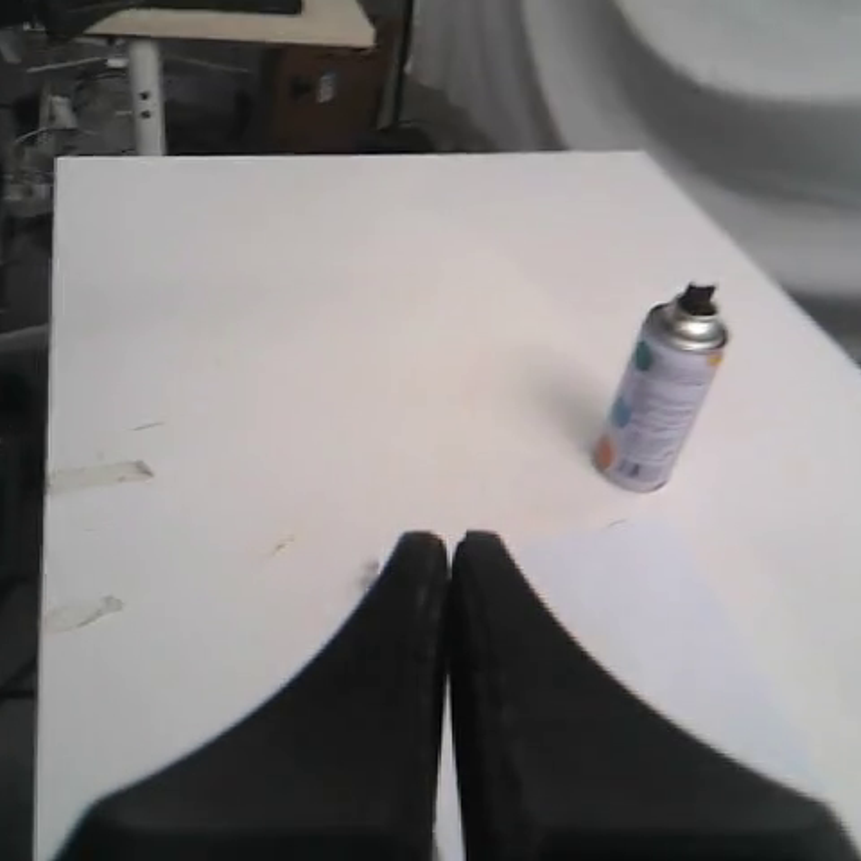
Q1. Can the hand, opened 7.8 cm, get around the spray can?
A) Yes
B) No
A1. A

